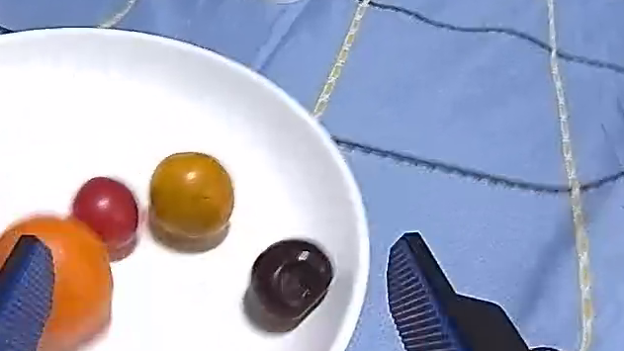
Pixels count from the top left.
**Question:** With x increasing rightward, is the step dx from the yellow-orange tomato at pixel (191, 197) to the image centre positive?
(A) no
(B) yes
**Answer:** (B) yes

**Question:** Which side of the small red cherry tomato at pixel (107, 212), right or left, should a spoon go if it must sit between the small red cherry tomato at pixel (107, 212) and the dark purple glossy fruit at pixel (292, 281) in the picture?
(A) left
(B) right
**Answer:** (B) right

**Question:** So that the arms' paths don't cross, which object should the left-hand arm in the image handle, the small red cherry tomato at pixel (107, 212) or the dark purple glossy fruit at pixel (292, 281)?
(A) the small red cherry tomato
(B) the dark purple glossy fruit
**Answer:** (A) the small red cherry tomato

**Question:** With pixel x increasing to the right, is the yellow-orange tomato at pixel (191, 197)'s x-coordinate minus the image centre's x negative or positive?
(A) negative
(B) positive
**Answer:** (A) negative

**Question:** Tearing strips off a print of this image starting at its bottom, which of the yellow-orange tomato at pixel (191, 197) or the dark purple glossy fruit at pixel (292, 281) is torn away first?
(A) the yellow-orange tomato
(B) the dark purple glossy fruit
**Answer:** (B) the dark purple glossy fruit

